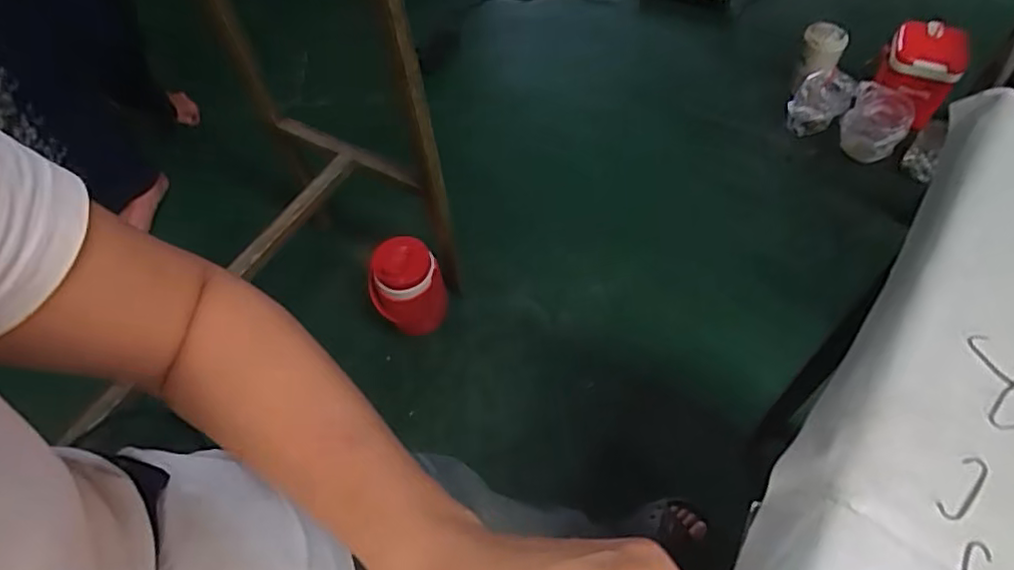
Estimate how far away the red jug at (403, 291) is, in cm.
121.4
